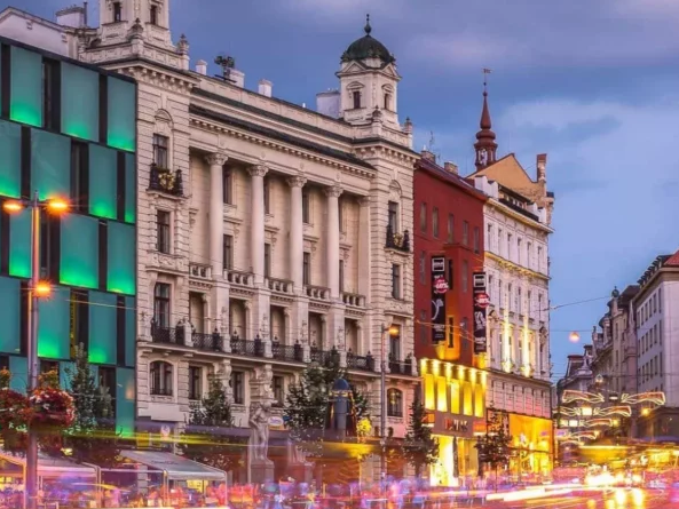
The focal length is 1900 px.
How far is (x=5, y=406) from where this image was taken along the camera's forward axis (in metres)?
42.1

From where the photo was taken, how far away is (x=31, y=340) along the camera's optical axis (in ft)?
144

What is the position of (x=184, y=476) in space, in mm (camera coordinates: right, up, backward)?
(-6245, -8981, -77229)

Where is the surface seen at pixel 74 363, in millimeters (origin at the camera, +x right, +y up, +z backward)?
(-10714, -4408, -77525)

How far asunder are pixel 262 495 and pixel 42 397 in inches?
1242

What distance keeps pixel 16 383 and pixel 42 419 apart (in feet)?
119

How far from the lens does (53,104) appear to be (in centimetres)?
7987

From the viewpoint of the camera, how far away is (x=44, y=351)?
257 feet

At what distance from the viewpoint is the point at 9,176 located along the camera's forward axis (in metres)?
77.4

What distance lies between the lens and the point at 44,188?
78899mm

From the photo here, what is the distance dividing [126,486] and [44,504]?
1576 cm

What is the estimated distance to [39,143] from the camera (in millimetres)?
78893

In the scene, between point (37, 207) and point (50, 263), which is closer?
point (37, 207)

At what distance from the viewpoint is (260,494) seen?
7319 centimetres

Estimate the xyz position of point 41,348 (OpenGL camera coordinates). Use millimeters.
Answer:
(-12216, -3854, -78569)

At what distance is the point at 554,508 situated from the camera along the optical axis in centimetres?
7160

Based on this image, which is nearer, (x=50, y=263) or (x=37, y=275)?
(x=37, y=275)

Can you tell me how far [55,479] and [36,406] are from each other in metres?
27.9

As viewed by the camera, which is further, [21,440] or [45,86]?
[45,86]

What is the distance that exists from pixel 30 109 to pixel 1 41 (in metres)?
3.11

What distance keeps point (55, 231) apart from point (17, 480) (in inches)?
499
